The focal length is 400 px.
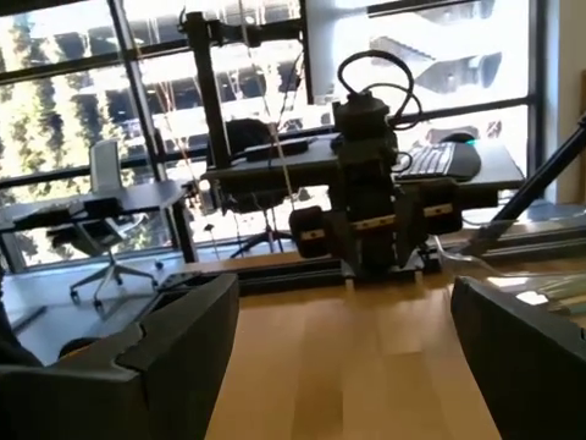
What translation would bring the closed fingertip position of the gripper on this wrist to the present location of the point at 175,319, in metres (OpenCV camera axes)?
(-0.037, -0.001, -0.032)

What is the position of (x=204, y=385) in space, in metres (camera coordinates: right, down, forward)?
(-0.018, 0.035, 0.083)

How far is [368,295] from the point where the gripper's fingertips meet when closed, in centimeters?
49.8

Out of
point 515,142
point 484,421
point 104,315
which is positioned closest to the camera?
point 484,421

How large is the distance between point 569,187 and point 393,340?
3.360 metres

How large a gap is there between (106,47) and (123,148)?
2.628ft

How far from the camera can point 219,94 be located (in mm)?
1090

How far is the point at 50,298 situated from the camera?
306.8 centimetres

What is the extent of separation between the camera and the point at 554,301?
47.7 centimetres

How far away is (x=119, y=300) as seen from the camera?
287.5cm

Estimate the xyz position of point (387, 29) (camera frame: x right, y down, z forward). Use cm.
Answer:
(76.3, -152.4, 314.5)

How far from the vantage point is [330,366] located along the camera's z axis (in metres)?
0.448

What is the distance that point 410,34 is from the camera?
10.334ft

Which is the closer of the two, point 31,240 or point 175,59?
point 175,59

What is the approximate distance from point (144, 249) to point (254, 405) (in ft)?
10.852

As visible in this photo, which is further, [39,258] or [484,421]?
[39,258]

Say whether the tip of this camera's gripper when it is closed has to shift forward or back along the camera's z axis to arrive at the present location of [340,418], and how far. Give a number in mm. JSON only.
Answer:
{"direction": "forward", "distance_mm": 264}

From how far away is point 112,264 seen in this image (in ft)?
10.135

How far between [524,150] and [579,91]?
0.616 meters

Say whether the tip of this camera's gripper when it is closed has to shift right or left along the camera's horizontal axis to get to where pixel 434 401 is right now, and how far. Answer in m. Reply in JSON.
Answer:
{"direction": "right", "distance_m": 0.122}

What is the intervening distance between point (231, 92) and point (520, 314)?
10.638 feet

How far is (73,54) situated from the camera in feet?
10.599

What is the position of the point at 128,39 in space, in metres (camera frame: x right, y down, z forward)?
(-1.292, -1.421, 3.159)

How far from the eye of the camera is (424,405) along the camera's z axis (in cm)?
36.8

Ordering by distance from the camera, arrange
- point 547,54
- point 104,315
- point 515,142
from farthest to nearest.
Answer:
point 515,142, point 547,54, point 104,315

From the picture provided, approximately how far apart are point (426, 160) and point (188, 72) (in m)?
2.702

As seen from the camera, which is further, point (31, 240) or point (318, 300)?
point (31, 240)
